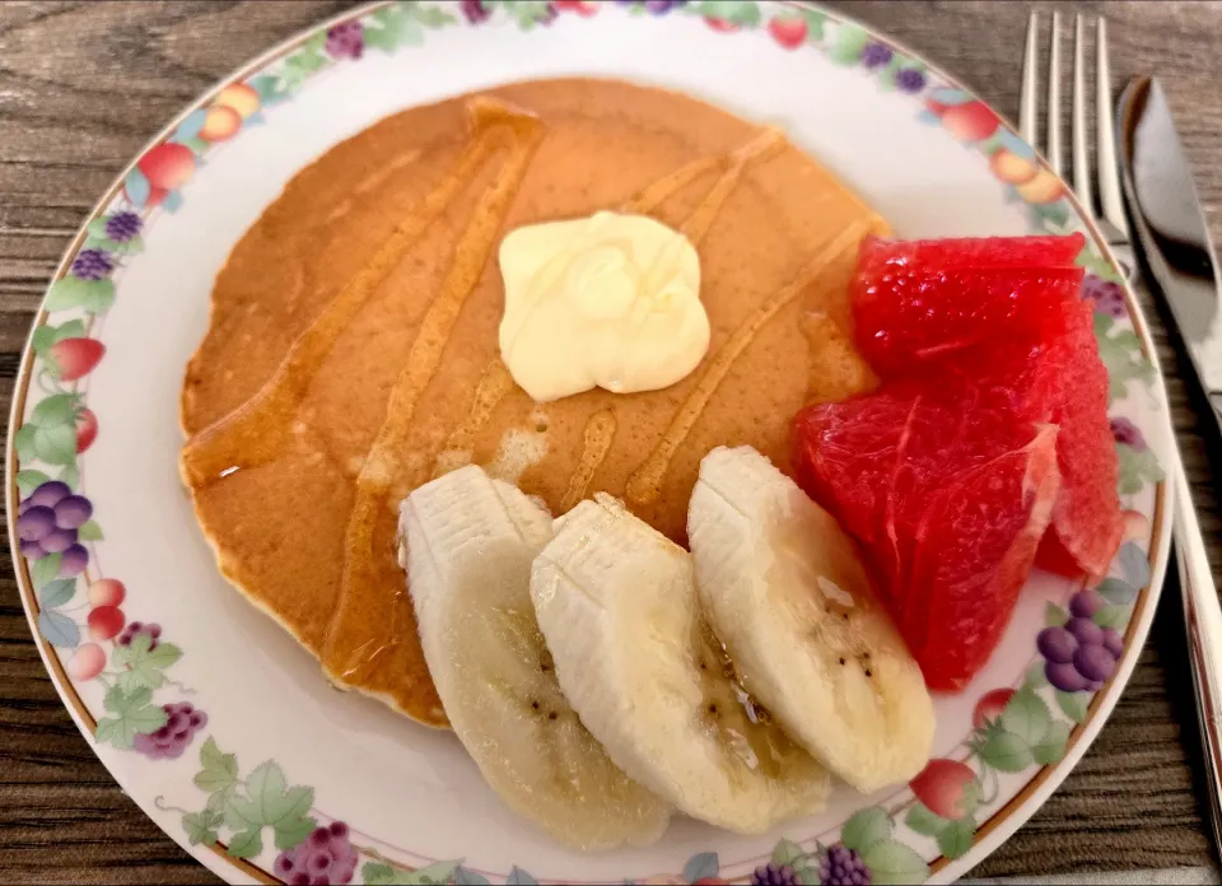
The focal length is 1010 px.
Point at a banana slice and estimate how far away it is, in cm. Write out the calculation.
Position in the image: (511, 665)
Edge pixels: (430, 485), (591, 848)
Size in the image = √((591 - 430)² + (848 - 485)²) = 397 px
True size ≈ 6.0 cm
Distance = focal length × true size / size in the image = 1010 × 6.0 / 397 = 15.3 cm
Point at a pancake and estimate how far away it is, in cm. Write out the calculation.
Position in the image: (430, 374)
Edge pixels: (196, 502), (817, 166)
Size in the image = √((817 - 196)² + (502 - 166)²) = 706 px
True size ≈ 13.0 cm
Distance = focal length × true size / size in the image = 1010 × 13.0 / 706 = 18.6 cm
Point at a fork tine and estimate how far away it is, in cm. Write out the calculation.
Position in the image: (1105, 134)
Edge pixels: (1100, 17), (1120, 233)
Size in the image = √((1120 - 1100)² + (233 - 17)²) = 217 px
True size ≈ 4.6 cm
Distance = focal length × true size / size in the image = 1010 × 4.6 / 217 = 21.4 cm
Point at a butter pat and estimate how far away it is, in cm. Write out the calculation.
Position in the image: (601, 304)
Edge pixels: (507, 309), (703, 304)
Size in the image = √((703 - 507)² + (309 - 304)²) = 196 px
True size ≈ 3.6 cm
Distance = focal length × true size / size in the image = 1010 × 3.6 / 196 = 18.6 cm
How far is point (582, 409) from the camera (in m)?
0.183
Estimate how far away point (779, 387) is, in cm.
18.6
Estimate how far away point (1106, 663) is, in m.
0.162
